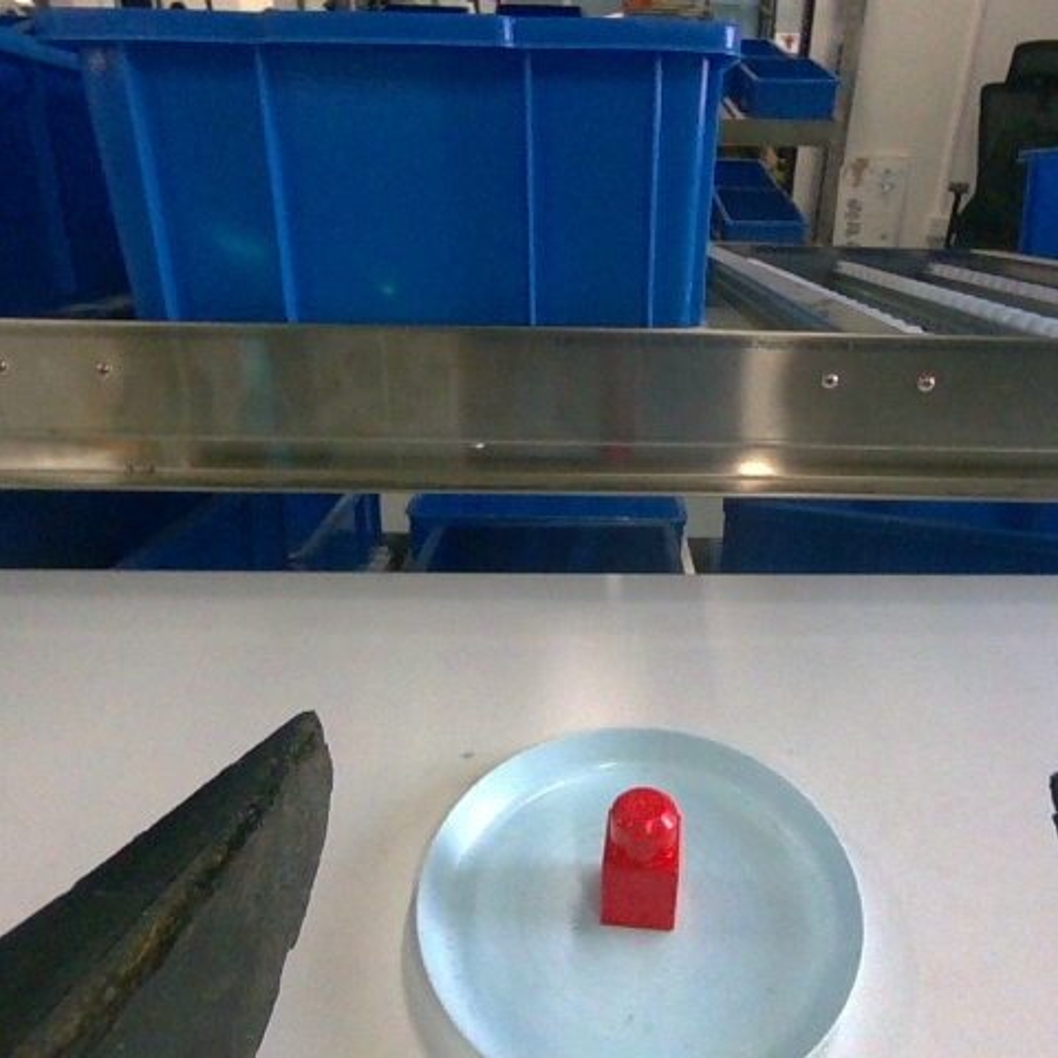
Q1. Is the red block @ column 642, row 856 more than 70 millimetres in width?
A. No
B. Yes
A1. A. No

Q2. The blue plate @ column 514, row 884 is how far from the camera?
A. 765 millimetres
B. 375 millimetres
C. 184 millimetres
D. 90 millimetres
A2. B. 375 millimetres

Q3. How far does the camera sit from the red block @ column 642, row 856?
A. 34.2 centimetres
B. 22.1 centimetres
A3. A. 34.2 centimetres

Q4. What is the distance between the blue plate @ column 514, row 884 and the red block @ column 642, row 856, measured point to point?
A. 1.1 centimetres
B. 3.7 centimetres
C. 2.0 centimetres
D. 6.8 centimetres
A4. D. 6.8 centimetres

